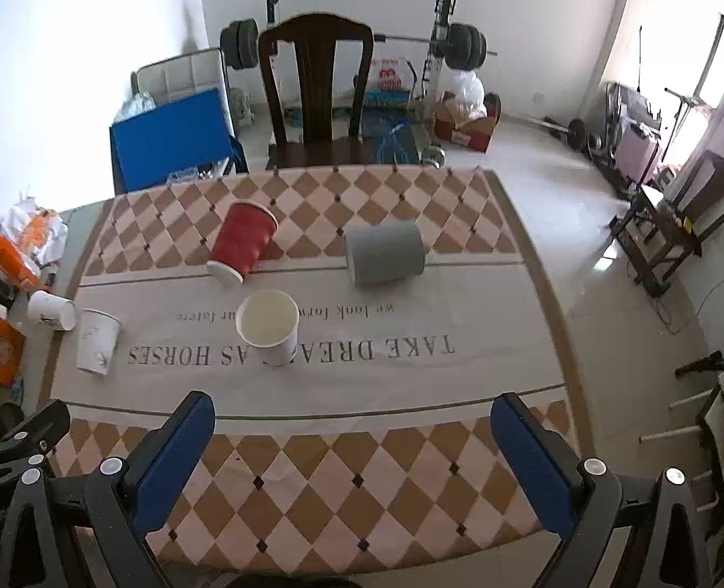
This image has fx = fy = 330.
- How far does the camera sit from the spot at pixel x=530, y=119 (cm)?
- 228.1 centimeters
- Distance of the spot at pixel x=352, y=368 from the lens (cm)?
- 44.0 centimeters
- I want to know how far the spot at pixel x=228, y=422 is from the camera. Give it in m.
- 0.388 meters
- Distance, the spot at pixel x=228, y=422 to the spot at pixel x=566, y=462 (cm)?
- 41.0 centimeters
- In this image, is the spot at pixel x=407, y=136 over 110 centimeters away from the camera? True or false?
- true
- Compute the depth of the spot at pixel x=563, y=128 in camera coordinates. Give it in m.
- 2.211 meters
